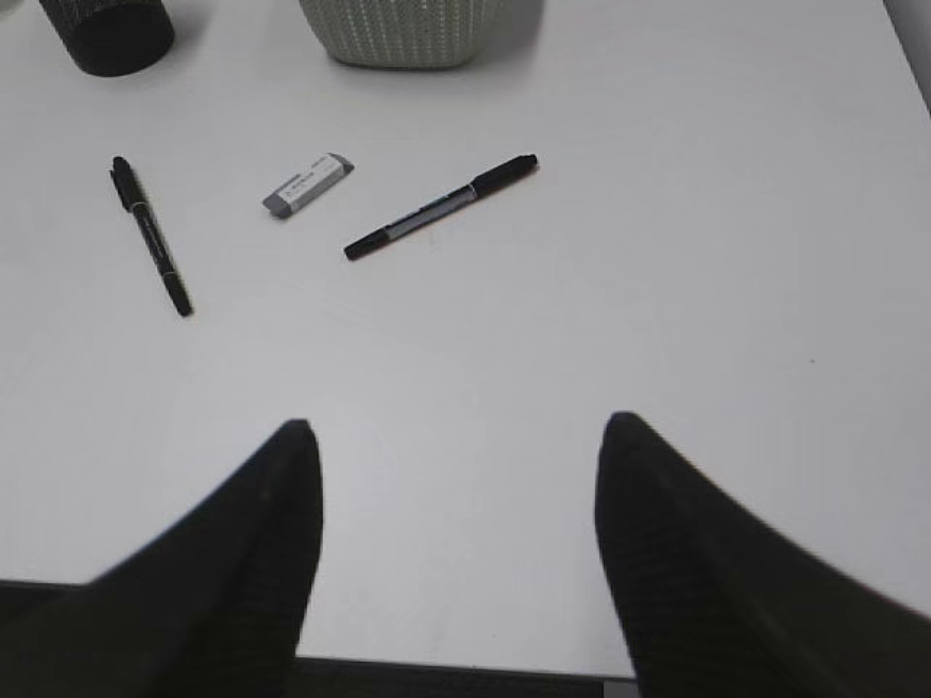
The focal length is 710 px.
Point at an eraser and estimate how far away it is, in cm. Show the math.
Pixel: (330, 166)
Opposite edges: (271, 211), (344, 158)
Apparent size = sqrt((344 - 271)^2 + (211 - 158)^2) = 90 px
Actual size: about 5.9 cm
Depth = focal length * actual size / apparent size = 710 * 5.9 / 90 = 46.5 cm
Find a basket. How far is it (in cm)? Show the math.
Pixel: (364, 32)
Opposite edges: (316, 34), (489, 34)
Apparent size = 489 - 316 = 173 px
Actual size: about 12.1 cm
Depth = focal length * actual size / apparent size = 710 * 12.1 / 173 = 49.7 cm
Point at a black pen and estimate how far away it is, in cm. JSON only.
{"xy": [127, 185], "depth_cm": 45.8}
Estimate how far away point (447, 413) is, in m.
0.37
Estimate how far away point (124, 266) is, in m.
0.43
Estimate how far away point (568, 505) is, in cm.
34.4
